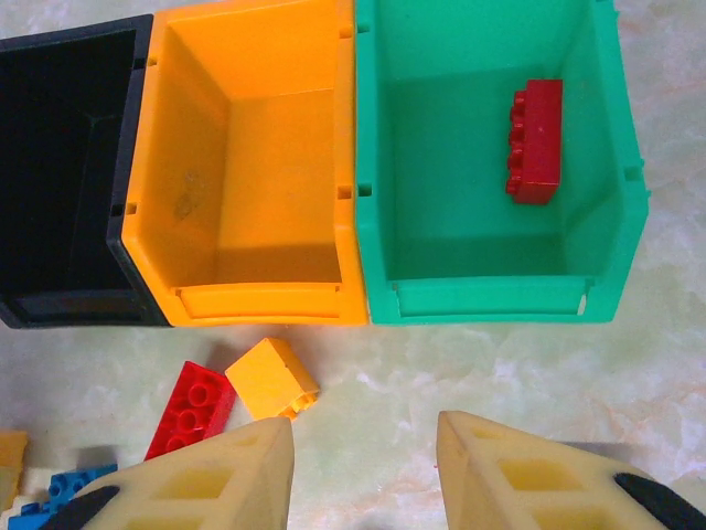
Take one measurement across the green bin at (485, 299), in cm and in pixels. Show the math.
Actual size ≈ 12.1 cm
Opposite edges: (357, 162), (642, 162)
Size in the image = 642 − 357 = 285 px
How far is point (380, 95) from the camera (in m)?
0.22
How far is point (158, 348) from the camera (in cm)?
28.9
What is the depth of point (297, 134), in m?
0.30
